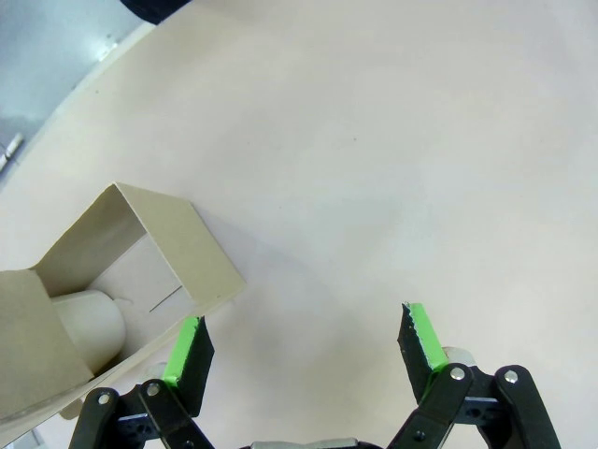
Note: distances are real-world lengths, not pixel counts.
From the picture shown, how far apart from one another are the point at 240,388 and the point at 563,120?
1.151 feet

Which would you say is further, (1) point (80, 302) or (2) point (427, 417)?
(1) point (80, 302)

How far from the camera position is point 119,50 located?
53.40 inches

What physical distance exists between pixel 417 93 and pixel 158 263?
247 millimetres

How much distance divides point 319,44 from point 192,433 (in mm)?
276

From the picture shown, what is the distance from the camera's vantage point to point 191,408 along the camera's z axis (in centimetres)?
10.2

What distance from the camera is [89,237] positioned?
19.5 cm

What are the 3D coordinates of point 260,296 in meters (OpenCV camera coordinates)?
(-0.028, 0.050, 0.246)

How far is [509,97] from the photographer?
0.739ft

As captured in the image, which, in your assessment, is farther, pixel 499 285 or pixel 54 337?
pixel 499 285

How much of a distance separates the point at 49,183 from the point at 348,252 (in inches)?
12.06

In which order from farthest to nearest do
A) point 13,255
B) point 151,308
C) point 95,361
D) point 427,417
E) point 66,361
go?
point 13,255, point 151,308, point 95,361, point 66,361, point 427,417

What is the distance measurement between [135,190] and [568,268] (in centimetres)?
31.7

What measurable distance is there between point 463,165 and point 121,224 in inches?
9.86

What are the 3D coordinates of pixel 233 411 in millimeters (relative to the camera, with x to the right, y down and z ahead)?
(-53, 146, 243)

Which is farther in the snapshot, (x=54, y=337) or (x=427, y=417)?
(x=54, y=337)

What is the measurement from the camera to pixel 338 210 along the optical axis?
24.1 centimetres

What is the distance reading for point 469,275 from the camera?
8.79 inches

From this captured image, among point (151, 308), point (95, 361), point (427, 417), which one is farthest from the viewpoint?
point (151, 308)

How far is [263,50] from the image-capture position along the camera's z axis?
0.259 meters

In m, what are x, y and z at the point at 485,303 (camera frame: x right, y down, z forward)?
(0.138, 0.054, 0.220)

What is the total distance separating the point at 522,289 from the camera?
215 mm

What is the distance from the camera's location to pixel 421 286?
0.749 ft
